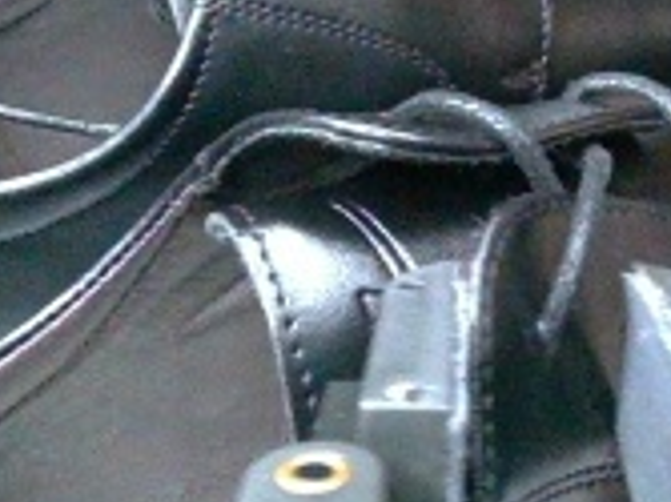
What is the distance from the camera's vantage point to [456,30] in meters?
0.16

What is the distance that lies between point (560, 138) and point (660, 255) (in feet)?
0.07

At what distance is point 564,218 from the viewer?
0.339 feet

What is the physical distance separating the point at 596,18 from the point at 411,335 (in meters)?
0.12

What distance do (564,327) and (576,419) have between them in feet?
0.04

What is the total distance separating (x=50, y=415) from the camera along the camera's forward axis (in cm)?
13.8

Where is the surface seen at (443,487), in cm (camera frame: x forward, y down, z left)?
(7.1, 2.0, -0.9)

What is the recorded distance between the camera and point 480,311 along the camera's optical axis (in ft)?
0.30

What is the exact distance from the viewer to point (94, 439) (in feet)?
0.46

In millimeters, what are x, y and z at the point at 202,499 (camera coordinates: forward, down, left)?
(133, 37, 19)

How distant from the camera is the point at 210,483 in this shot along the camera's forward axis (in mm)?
134

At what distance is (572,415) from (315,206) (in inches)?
2.06

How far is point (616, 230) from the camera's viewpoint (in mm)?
108

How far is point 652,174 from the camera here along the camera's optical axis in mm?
130

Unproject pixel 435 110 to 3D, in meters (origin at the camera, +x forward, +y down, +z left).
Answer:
(0.132, -0.021, -0.016)

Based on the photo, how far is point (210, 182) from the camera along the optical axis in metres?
0.14

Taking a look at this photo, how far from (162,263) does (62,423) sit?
0.03 m
